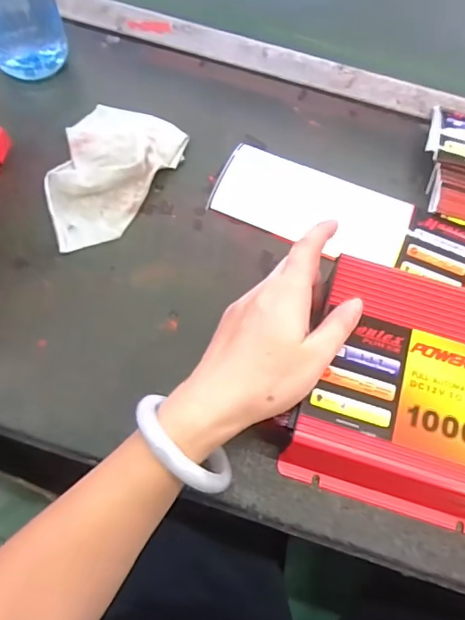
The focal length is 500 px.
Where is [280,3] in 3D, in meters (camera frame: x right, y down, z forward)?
(0.090, -0.569, 0.936)

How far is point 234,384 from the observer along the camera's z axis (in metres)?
0.30

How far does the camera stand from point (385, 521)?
0.36 m

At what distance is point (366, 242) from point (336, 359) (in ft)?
0.47

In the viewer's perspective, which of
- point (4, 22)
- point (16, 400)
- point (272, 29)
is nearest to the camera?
point (16, 400)

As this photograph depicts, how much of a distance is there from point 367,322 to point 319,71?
29.3 centimetres

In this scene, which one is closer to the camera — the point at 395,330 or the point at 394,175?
the point at 395,330

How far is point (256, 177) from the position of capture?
1.511ft

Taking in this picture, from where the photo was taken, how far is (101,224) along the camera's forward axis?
1.439ft

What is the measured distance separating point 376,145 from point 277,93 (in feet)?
0.36

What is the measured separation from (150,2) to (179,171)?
0.56 m

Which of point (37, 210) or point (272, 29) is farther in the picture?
point (272, 29)

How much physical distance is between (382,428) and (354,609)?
14.87 inches

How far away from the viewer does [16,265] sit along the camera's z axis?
41.9cm

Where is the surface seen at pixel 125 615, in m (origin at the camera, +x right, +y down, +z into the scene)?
(-0.094, 0.268, 0.440)

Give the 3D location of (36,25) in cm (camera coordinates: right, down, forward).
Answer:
(-16.9, -24.5, 43.8)

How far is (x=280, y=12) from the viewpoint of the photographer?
3.076 ft

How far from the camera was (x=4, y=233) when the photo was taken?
428mm

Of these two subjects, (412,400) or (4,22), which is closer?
(412,400)

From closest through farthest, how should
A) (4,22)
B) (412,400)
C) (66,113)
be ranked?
(412,400) → (4,22) → (66,113)

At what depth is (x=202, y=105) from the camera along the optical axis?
49.2 centimetres

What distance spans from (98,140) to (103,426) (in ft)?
0.85

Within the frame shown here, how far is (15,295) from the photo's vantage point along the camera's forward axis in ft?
1.35
